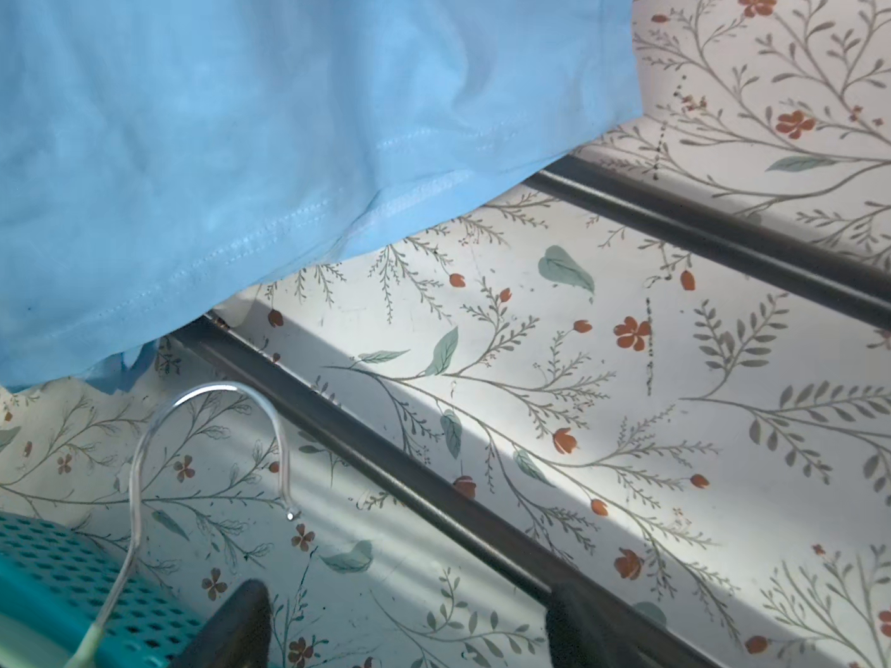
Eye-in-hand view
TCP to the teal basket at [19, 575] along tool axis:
3 cm
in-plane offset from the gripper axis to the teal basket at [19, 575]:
left 13 cm and down 3 cm
